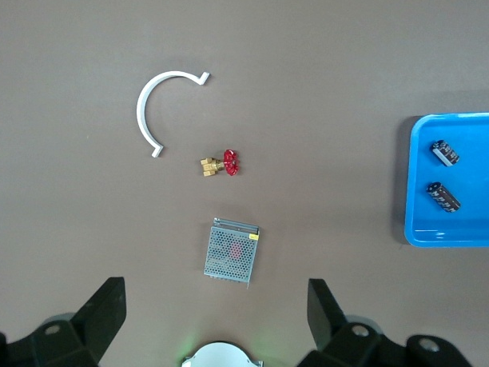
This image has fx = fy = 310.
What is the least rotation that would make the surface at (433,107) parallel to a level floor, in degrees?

0

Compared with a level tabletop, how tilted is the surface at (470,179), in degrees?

1

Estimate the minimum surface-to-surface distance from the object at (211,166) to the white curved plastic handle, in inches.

3.1

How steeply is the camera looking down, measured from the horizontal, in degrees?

78

